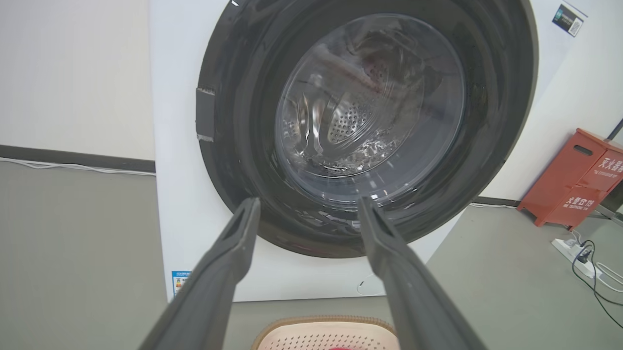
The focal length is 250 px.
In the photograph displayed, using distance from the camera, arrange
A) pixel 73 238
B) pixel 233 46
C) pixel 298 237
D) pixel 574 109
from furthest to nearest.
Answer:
pixel 574 109 → pixel 73 238 → pixel 298 237 → pixel 233 46

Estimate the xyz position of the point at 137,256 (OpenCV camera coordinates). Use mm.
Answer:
(-464, 219, 633)

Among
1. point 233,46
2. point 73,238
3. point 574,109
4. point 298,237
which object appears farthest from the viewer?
point 574,109

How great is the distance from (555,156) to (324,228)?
3.892 feet

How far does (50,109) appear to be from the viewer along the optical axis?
2.624 ft

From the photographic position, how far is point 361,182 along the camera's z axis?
453mm

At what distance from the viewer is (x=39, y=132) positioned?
849 mm

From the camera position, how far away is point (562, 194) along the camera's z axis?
3.134 ft

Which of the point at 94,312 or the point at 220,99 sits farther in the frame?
the point at 94,312

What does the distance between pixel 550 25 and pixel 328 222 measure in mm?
447

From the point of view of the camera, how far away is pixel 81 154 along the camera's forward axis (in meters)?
0.900

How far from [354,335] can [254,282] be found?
237mm

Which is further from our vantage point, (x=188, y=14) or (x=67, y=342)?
(x=67, y=342)

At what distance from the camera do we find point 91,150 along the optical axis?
2.961 ft

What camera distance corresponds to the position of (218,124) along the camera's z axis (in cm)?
30.2

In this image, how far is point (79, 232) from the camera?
653mm

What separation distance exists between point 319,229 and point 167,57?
341mm

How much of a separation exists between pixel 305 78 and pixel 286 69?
4.3cm

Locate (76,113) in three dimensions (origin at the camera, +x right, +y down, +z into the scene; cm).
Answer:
(-84.1, -22.1, 82.1)

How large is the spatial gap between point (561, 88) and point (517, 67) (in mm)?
822

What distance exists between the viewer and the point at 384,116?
0.405 meters

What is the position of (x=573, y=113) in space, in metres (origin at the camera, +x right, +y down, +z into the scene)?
(1.028, -0.241, 0.892)

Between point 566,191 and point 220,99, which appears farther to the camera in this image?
point 566,191
